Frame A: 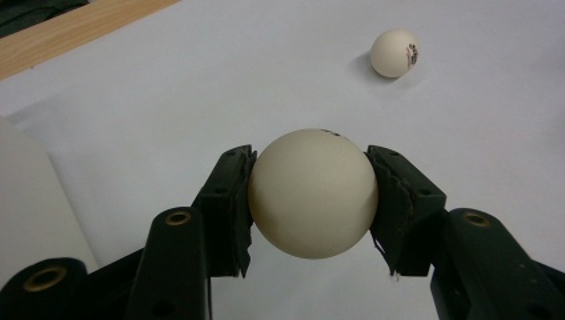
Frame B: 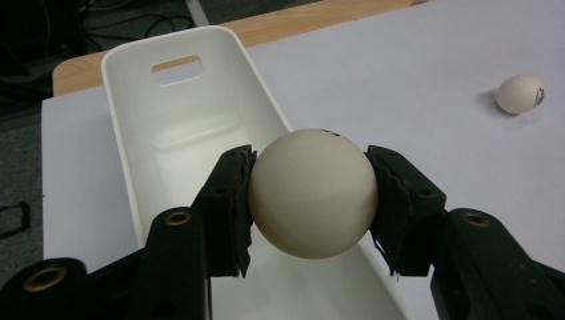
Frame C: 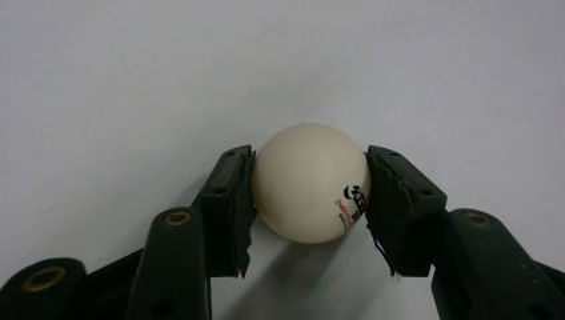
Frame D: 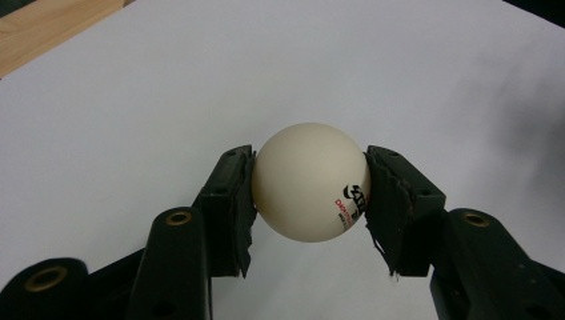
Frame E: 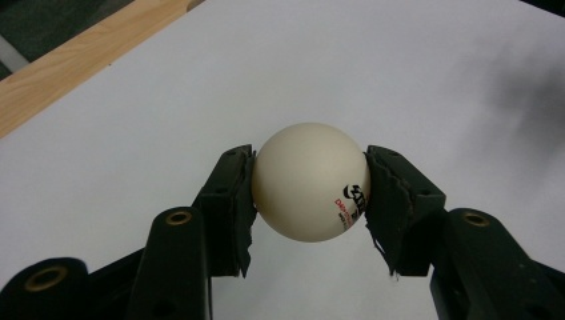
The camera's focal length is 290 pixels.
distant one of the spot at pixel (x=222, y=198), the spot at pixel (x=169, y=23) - The spot at pixel (x=169, y=23).
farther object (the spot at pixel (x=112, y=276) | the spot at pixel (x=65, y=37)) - The spot at pixel (x=65, y=37).
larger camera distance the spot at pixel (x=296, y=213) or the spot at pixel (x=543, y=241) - The spot at pixel (x=543, y=241).
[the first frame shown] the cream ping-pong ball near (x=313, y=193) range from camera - 3.0in.
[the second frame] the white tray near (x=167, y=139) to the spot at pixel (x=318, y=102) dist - 6.4in.
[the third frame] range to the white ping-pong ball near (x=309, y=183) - 2.8in.
